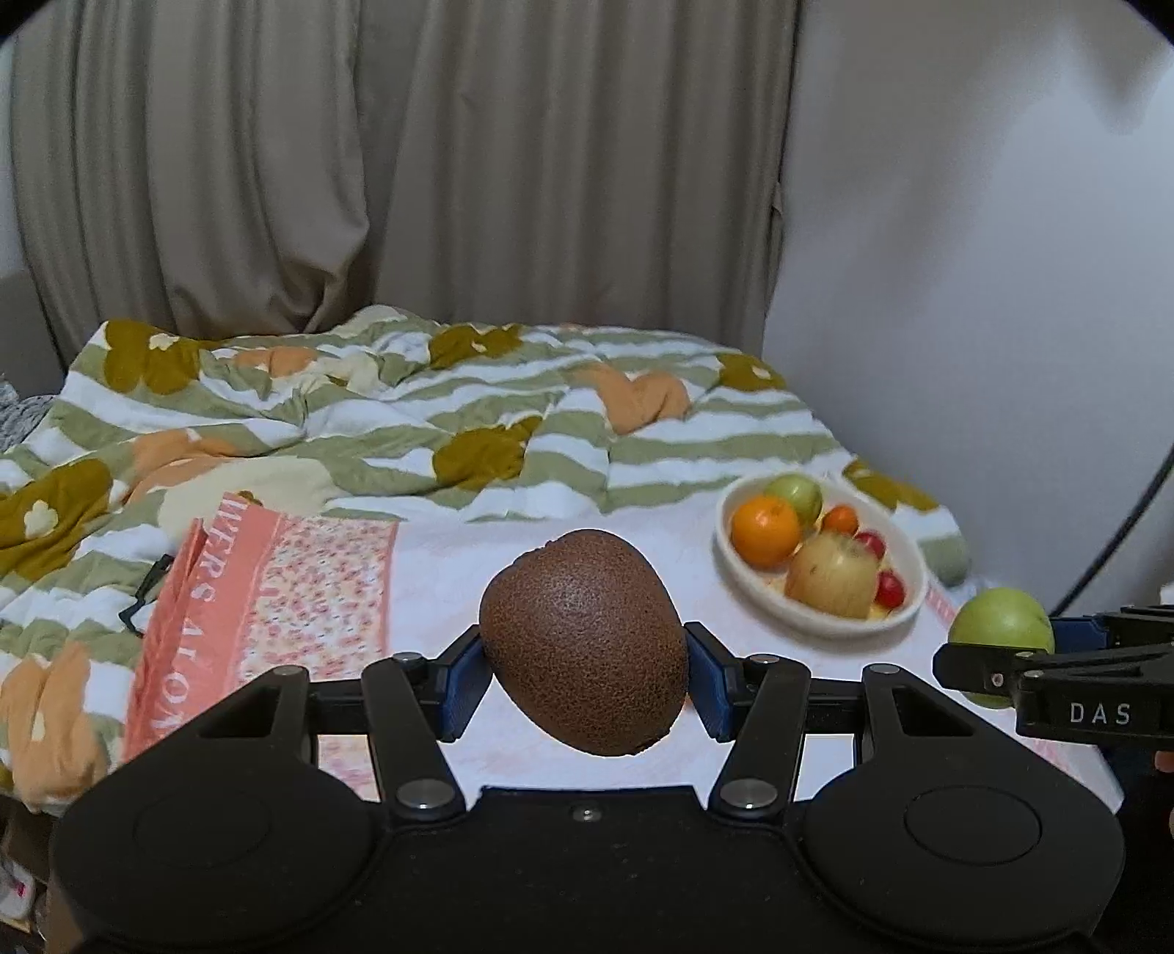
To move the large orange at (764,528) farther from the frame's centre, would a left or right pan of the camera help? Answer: left
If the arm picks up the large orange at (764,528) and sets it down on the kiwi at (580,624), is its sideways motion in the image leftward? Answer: yes
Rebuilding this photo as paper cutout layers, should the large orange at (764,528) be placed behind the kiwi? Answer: yes
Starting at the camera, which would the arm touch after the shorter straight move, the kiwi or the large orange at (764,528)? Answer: the kiwi
